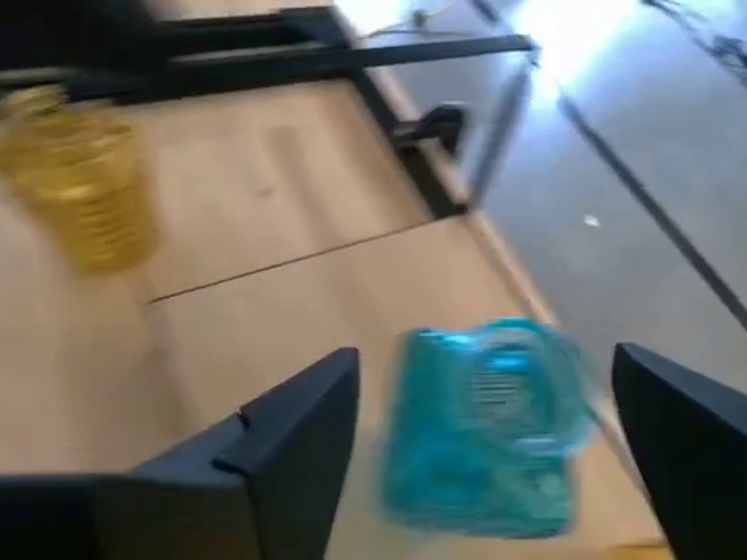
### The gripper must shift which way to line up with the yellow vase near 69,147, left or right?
Left, as far as I can tell.

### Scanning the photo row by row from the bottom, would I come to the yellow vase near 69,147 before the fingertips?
No.

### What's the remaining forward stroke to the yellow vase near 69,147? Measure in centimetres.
Roughly 17cm.

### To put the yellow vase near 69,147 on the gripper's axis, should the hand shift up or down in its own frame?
It's up.

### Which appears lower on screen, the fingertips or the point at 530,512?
The point at 530,512 is lower in the image.

